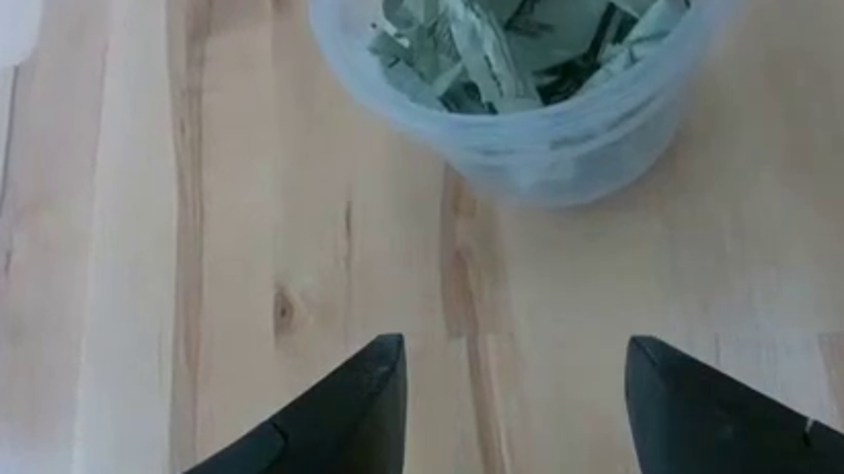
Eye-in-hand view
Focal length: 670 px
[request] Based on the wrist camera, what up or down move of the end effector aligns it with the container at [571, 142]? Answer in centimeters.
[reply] Up: 2.6 cm
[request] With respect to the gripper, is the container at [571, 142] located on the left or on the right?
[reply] Right
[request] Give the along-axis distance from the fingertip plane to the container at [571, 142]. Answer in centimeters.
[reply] 6.0 cm
